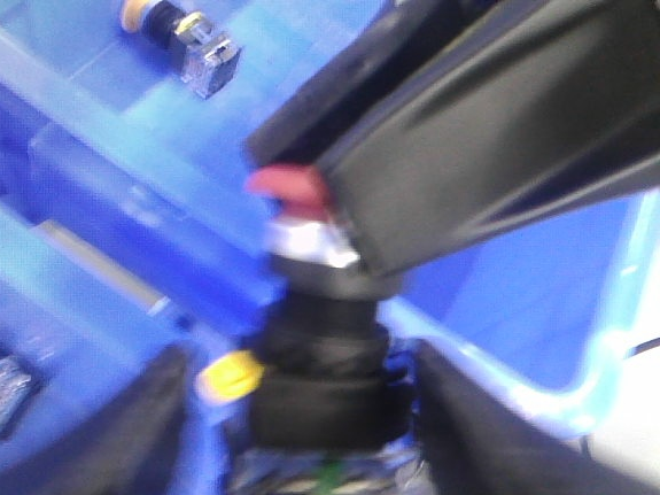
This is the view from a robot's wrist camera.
Question: How far left or right should I steer the arm to line up with the orange-capped button @ (172, 23)? Answer in a sentence.
Answer: To line the gripper up with the orange-capped button @ (172, 23), it needs to move 7.4cm to the left.

Question: Given the gripper's current pointing direction, how far ahead of the fingertips is the orange-capped button @ (172, 23)? Answer in a sentence.
Answer: Ignoring sideways offset, the orange-capped button @ (172, 23) is ahead of the fingertips along the tool axis by 30.6cm.

